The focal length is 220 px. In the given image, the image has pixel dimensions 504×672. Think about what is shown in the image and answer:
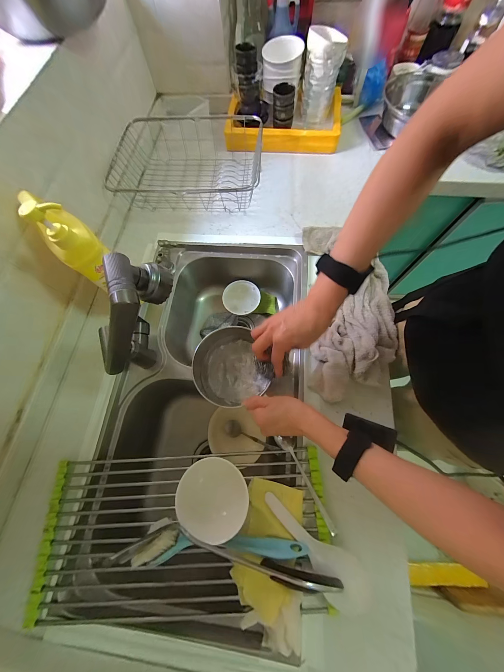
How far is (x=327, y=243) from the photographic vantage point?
0.561 m

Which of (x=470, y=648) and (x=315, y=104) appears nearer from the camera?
(x=470, y=648)

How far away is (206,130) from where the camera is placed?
64.7cm

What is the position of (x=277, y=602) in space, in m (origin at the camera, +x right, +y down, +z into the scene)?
(0.034, 0.361, 0.304)

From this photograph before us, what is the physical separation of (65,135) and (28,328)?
1.307ft

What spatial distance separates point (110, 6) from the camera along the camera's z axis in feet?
1.782

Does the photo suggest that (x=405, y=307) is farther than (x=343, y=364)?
Yes

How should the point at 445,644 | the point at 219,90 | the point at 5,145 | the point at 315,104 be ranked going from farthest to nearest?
the point at 219,90 → the point at 315,104 → the point at 445,644 → the point at 5,145

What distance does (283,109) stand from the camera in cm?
62.9

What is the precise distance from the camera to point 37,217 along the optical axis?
0.996 ft

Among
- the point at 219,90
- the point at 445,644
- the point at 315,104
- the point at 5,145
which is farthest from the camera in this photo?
the point at 219,90

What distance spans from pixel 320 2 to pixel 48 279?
113.5 cm

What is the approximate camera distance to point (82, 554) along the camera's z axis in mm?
367

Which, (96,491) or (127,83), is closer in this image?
(96,491)

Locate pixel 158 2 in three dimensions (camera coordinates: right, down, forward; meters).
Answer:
(-0.254, -0.908, 0.611)

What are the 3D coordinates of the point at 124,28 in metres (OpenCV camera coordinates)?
(-0.337, -0.815, 0.596)

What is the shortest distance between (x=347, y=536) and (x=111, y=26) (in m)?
1.231

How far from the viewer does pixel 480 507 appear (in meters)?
0.206

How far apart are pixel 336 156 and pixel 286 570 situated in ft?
3.180

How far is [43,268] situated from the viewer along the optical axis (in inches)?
16.81

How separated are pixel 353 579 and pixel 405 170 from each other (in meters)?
0.547

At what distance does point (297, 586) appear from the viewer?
31.3 cm

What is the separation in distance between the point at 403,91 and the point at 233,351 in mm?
966
